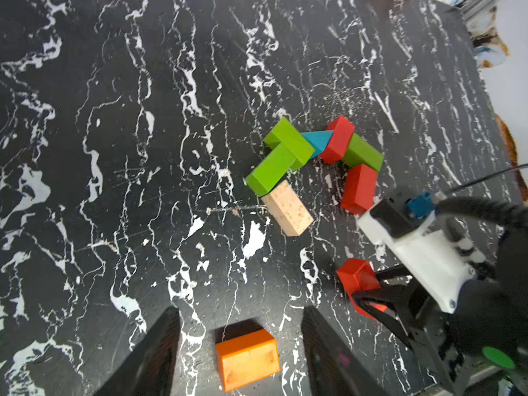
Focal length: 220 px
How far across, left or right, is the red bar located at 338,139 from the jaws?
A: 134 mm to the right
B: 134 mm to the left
A
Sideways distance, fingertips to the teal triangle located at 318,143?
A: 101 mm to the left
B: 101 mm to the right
B
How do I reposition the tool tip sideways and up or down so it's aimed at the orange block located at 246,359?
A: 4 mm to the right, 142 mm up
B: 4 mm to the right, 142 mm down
B
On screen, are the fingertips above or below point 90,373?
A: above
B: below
A
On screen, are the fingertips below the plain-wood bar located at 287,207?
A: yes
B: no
A
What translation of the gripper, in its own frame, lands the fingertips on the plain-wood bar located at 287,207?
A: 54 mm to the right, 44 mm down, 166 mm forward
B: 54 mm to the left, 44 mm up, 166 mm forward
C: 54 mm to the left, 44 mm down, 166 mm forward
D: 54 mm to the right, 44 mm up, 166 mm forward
A
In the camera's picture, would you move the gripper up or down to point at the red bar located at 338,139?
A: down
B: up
B
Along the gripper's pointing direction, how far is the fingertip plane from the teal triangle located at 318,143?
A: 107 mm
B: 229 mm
B
